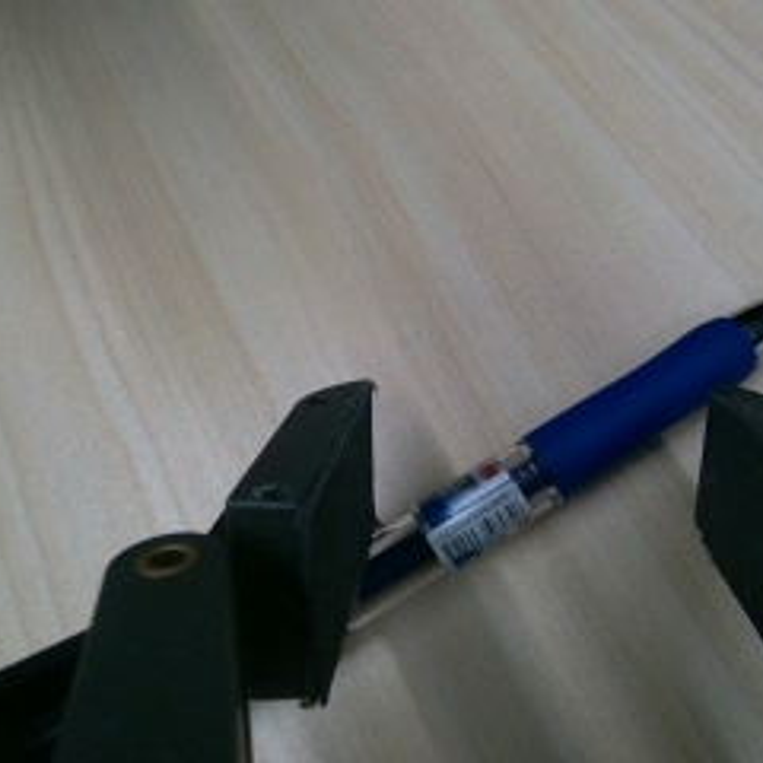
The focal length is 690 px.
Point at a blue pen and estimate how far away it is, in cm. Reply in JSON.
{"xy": [519, 484], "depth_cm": 10.4}
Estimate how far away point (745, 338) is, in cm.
10.9
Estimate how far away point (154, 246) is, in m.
0.139
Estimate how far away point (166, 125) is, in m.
0.151
